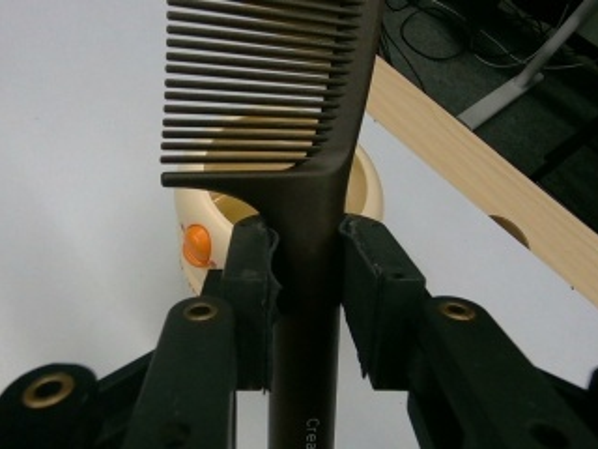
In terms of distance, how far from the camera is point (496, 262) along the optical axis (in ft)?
1.02

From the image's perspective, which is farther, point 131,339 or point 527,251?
point 527,251

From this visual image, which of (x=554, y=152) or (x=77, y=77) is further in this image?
(x=554, y=152)

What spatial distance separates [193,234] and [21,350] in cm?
13.3

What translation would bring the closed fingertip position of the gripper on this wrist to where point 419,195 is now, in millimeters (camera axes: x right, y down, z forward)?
(94, -29, 216)

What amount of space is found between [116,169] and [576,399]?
286mm

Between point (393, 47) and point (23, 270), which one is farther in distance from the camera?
point (393, 47)

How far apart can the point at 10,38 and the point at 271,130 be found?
351mm

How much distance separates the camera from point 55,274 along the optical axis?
0.780ft

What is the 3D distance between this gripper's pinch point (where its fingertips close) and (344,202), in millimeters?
20

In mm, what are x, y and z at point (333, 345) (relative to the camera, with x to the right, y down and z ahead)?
(9, 31, 106)

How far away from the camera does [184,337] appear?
0.205 feet

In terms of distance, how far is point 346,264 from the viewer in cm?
9.5

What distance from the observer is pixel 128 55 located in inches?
13.38

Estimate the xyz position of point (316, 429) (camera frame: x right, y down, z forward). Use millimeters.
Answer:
(5, 55, 109)

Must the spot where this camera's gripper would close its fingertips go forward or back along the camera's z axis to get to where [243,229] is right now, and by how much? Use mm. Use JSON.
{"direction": "back", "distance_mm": 18}

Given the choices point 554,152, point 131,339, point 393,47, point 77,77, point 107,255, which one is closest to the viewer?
point 131,339

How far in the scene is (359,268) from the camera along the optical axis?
0.280ft

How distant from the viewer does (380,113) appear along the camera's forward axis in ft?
1.30

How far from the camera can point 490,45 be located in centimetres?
167.1

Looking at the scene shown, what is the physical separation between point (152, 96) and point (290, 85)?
266 mm

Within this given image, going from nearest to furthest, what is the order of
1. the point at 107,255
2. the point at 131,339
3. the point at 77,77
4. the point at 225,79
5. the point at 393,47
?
the point at 225,79 → the point at 131,339 → the point at 107,255 → the point at 77,77 → the point at 393,47

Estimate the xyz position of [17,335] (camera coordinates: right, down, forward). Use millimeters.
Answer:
(-158, 63, 217)

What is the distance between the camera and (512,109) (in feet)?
4.89

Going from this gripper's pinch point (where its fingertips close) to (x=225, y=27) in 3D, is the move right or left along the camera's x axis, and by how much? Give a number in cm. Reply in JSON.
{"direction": "left", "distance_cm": 1.8}

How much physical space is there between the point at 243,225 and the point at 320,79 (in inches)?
1.52

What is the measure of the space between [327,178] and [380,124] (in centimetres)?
28.4
